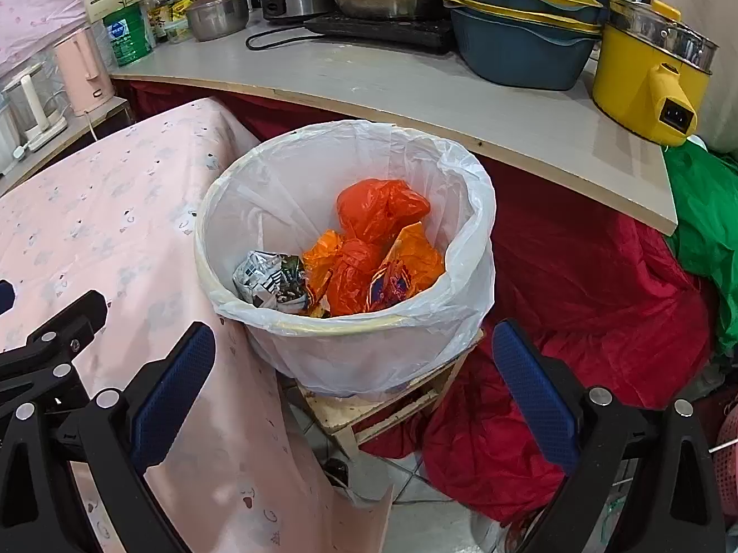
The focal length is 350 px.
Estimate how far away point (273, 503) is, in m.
0.16
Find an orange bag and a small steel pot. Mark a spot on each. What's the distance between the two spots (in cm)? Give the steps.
Orange bag: pixel (372, 208), depth ≈ 34.9 cm
Small steel pot: pixel (220, 14), depth ≈ 72.9 cm
Gap across the image ≈ 65.7 cm
Depth gap = 72.9 - 34.9 = 38.0 cm
Total distance = √(gap across the image² + depth gap²) = √(65.7² + 38.0²) = 75.9 cm
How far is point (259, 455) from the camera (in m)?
0.18
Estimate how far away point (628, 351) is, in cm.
42.2
